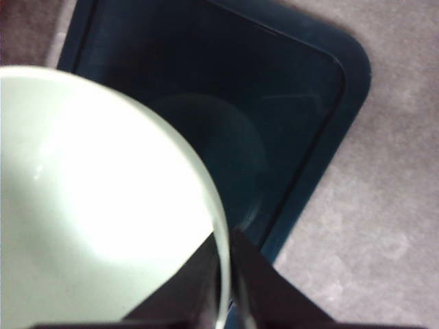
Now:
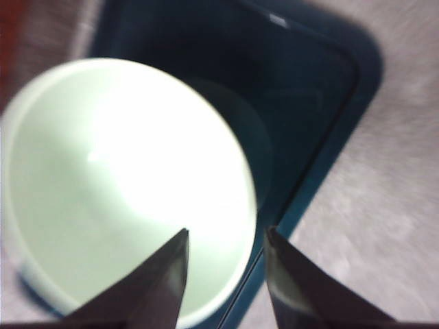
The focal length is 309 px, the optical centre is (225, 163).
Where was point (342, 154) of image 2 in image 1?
[331, 166]
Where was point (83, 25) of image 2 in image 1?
[61, 34]
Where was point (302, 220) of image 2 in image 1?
[290, 238]
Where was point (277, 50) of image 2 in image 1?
[259, 57]
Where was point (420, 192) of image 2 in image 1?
[416, 208]
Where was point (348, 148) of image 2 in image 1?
[337, 159]
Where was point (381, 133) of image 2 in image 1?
[371, 143]
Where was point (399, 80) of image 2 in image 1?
[388, 87]
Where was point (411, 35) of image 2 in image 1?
[399, 40]
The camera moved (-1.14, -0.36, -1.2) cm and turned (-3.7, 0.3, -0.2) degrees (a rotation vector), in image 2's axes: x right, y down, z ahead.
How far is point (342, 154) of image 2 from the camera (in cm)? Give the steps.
Match in image 1: (331, 166)
Lens distortion: small
Without the rotation = (331, 166) rotated by (3.7, -0.3, 0.2) degrees = (329, 146)
Shift in x = 329 - 342 = -13 px
Pixels from centre = 329 - 225 = 104 px
Depth = (focal length * move right - pixels from centre * move ahead) / shift = (309 * (-1.14) - 104 * (-1.2)) / (-13) = (-352.26 - (-124.8)) / (-13) = -227.46 / (-13) = 17.5 cm
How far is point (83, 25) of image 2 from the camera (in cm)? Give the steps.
Match in image 1: (61, 34)
Lens distortion: small
Without the rotation = (61, 34) rotated by (3.7, -0.3, 0.2) degrees = (54, 9)
Shift in x = 54 - 83 = -29 px
Pixels from centre = 54 - 225 = -171 px
Depth = (focal length * move right - pixels from centre * move ahead) / shift = (309 * (-1.14) - (-171) * (-1.2)) / (-29) = (-352.26 - 205.2) / (-29) = -557.46 / (-29) = 19.2 cm
